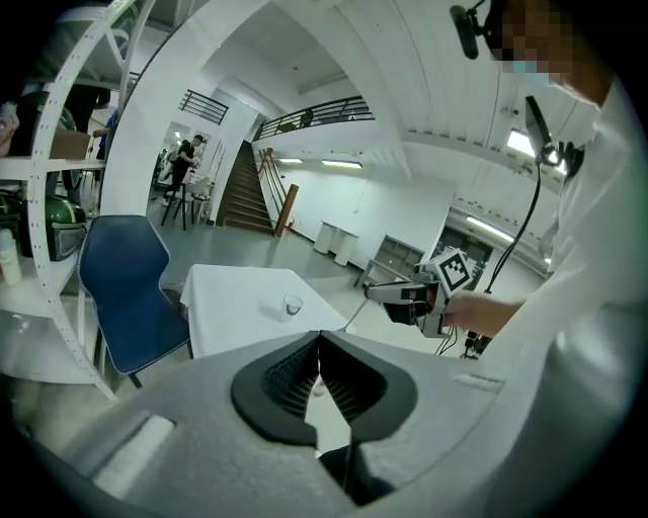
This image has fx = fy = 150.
* **camera depth of the surface at (187, 198):** 1.69 m
* **estimated depth of the cup near (293, 303):** 0.57 m
* **lens-to-surface at (362, 330) distance:** 1.88 m
* **camera-to-surface at (243, 254) distance:** 1.96 m
* **depth at the surface at (355, 139):** 2.63 m
* **range to the surface at (334, 128):** 2.79 m
* **direct distance the surface at (276, 246)–the cup near (293, 303):** 2.45 m
* **depth to the surface at (422, 158):** 2.25 m
